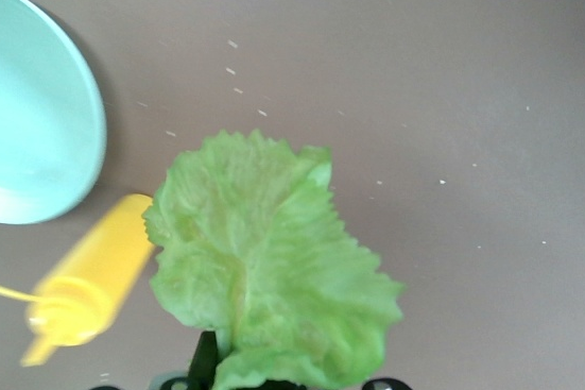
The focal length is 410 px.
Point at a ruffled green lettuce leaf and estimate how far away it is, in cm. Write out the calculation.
Pixel: (265, 270)
Opposite edges: (174, 316), (373, 252)
Size in the image = sqrt((373 - 174)^2 + (316 - 252)^2) = 209 px
Actual size ≈ 7.4 cm
Distance = focal length * actual size / size in the image = 410 * 7.4 / 209 = 14.5 cm
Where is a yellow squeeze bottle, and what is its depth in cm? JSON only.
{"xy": [96, 281], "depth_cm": 27.8}
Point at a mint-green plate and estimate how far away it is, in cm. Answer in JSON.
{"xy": [0, 100], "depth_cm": 34.0}
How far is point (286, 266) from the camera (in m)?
0.134
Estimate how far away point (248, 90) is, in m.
0.326
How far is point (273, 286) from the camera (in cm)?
13.2
